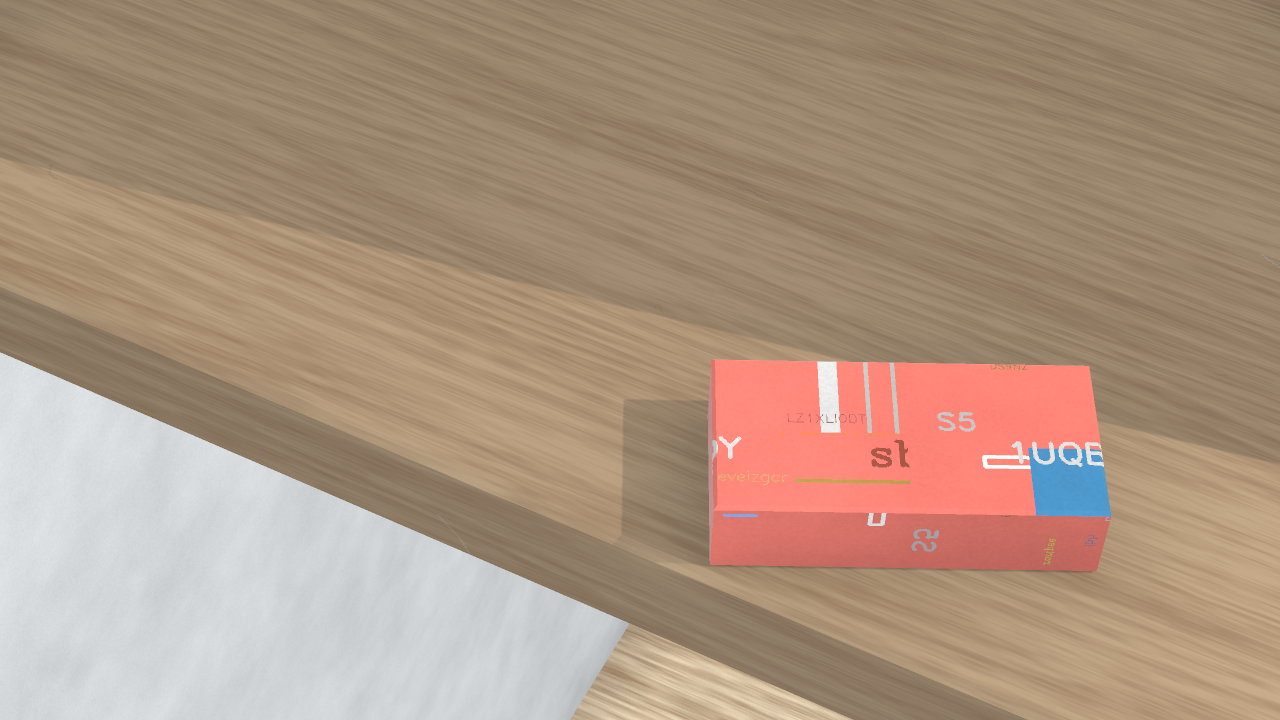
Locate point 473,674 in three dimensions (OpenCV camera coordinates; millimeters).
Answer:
(-84, 159, 1231)

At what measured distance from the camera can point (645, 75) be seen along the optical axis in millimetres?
603

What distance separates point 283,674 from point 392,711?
148mm

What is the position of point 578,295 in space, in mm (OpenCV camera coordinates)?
(-14, -15, 555)

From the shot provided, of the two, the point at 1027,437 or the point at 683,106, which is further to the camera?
the point at 683,106

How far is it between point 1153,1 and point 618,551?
22.0 cm

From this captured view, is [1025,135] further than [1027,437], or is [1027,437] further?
[1025,135]

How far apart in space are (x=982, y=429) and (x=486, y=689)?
786 mm

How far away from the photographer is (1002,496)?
0.494 m

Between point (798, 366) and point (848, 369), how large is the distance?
0.011 meters

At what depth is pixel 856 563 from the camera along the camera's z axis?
505mm

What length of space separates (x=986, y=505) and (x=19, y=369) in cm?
34.3

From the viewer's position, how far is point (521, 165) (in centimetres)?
58.2

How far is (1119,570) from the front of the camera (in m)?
0.508

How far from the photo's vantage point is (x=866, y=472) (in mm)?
497

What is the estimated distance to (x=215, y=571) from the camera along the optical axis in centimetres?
90.1

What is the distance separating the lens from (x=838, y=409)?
508 mm

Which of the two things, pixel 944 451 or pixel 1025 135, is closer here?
pixel 944 451

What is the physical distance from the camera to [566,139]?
23.15 inches

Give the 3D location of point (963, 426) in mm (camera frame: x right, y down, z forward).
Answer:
(67, 14, 506)

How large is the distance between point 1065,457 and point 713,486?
73mm
